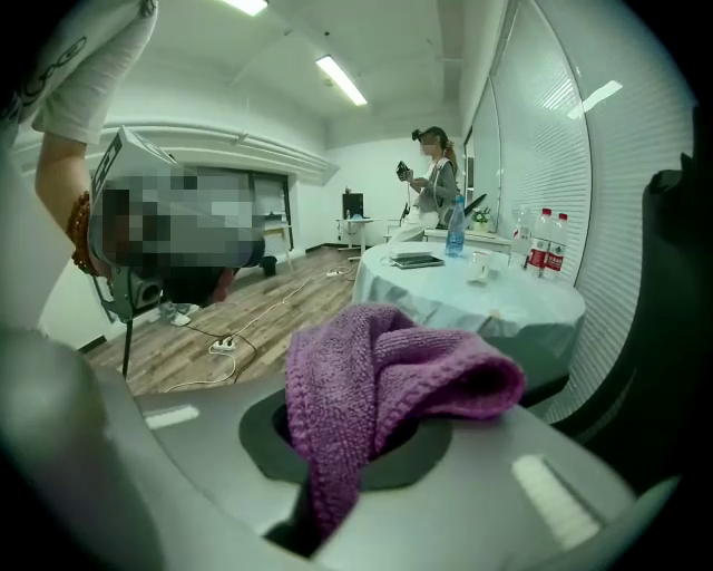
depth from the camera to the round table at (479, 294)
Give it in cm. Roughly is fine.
Approx. 31 cm.
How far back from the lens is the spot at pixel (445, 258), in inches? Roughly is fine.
Approx. 23 in.
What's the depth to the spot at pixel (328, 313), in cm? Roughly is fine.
Approx. 159 cm.
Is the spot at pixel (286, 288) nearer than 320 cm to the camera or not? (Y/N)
Y.
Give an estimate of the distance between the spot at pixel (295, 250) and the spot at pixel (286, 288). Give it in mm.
Approx. 1890 mm.
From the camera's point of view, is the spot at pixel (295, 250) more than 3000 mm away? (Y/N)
Y.
